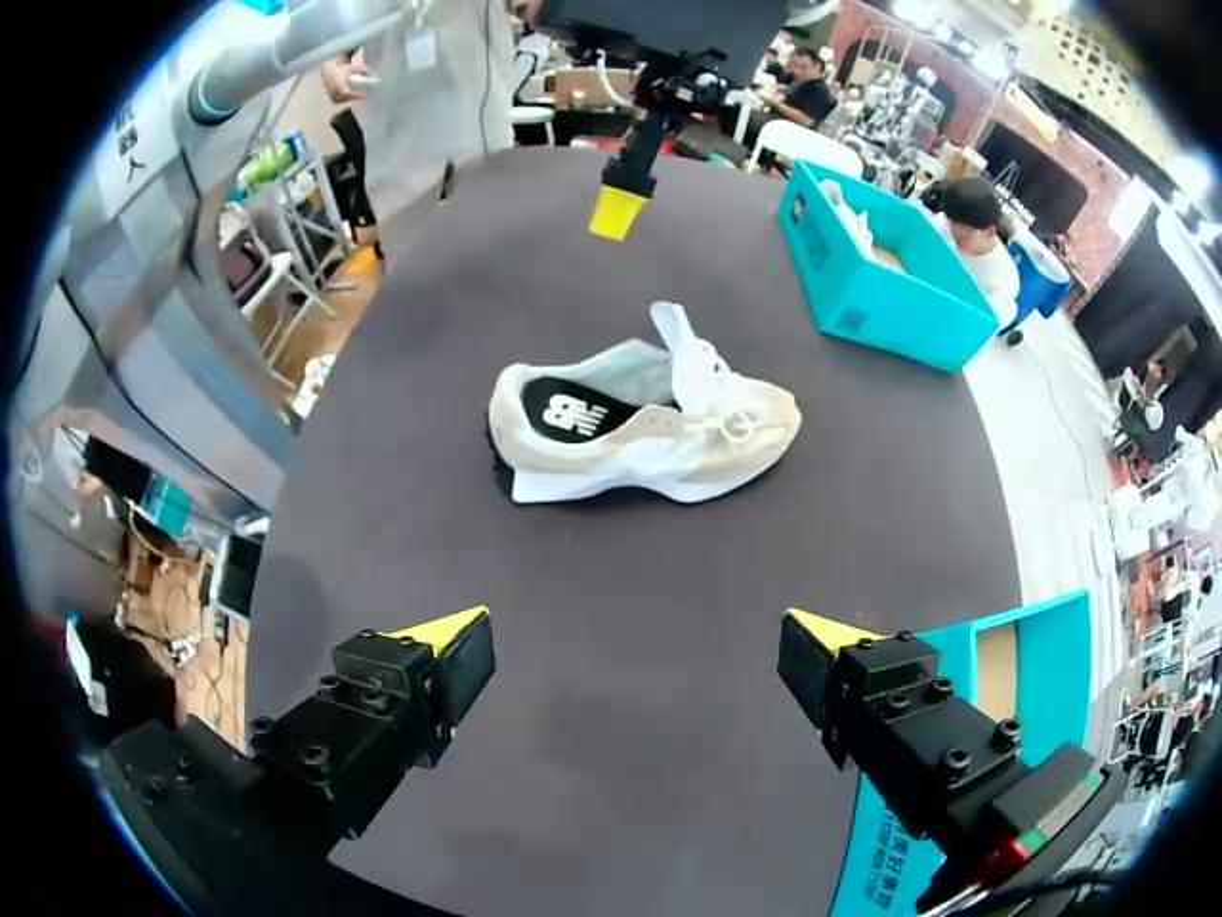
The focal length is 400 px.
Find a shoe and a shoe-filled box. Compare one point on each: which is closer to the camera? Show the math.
Shoe: at (642, 415), depth ≈ 27.6 cm
Shoe-filled box: at (905, 297), depth ≈ 41.4 cm
Comparison: 27.6 < 41.4
Closer to the camera: shoe
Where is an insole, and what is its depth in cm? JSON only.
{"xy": [569, 411], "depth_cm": 31.7}
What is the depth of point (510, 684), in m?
0.28
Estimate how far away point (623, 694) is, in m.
0.29
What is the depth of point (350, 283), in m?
1.48
